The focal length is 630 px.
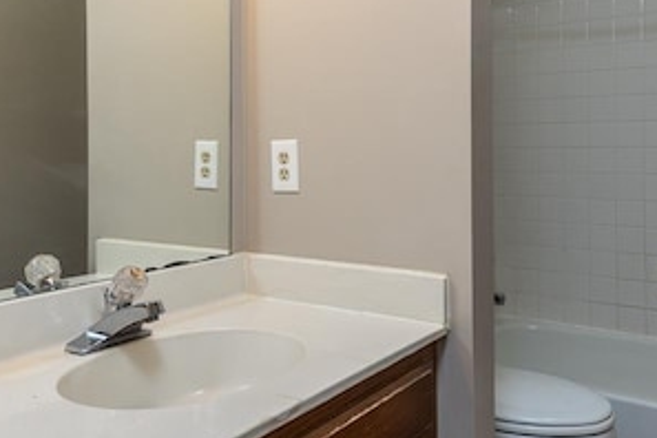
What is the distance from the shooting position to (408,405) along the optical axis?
3.84ft

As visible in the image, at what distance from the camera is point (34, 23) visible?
1196 mm

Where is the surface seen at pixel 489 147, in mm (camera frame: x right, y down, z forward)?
(350, -156, 1336)

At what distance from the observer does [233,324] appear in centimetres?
132

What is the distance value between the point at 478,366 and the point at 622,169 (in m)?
1.65

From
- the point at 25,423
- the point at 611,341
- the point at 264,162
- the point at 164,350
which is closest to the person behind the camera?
the point at 25,423

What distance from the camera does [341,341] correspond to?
1.17 m

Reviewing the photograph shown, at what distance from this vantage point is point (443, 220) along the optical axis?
128 cm

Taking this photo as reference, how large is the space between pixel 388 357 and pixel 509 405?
2.57ft

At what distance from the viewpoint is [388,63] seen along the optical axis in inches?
51.7

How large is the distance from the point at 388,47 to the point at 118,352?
79 cm

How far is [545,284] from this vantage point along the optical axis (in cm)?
281

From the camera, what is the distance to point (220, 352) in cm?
128

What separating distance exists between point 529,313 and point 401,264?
1730 mm

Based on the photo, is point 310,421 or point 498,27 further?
point 498,27

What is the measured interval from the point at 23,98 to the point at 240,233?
1.85 feet

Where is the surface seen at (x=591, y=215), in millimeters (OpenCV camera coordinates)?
(1135, -18, 2666)

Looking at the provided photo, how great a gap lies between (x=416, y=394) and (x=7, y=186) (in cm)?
84

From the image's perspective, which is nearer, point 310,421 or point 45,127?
point 310,421

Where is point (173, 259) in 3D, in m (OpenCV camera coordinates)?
(-0.34, 0.09, 1.43)

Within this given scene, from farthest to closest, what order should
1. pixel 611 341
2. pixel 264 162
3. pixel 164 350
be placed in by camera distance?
1. pixel 611 341
2. pixel 264 162
3. pixel 164 350

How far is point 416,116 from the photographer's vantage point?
50.6 inches

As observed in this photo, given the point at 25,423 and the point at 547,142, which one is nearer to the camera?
the point at 25,423
